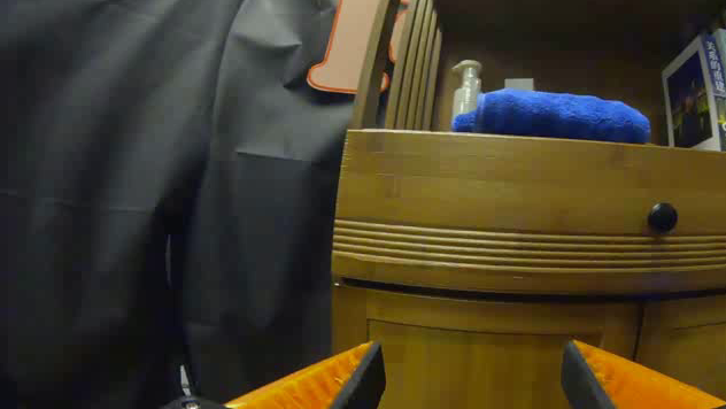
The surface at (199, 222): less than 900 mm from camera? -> yes
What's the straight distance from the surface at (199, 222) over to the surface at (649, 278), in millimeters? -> roughly 647 mm
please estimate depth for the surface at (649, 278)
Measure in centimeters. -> It's roughly 20.4 cm from the lens.
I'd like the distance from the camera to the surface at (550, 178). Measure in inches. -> Looks like 9.4 in.
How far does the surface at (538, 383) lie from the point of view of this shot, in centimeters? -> 23.8 cm.
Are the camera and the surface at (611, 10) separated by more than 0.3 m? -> yes
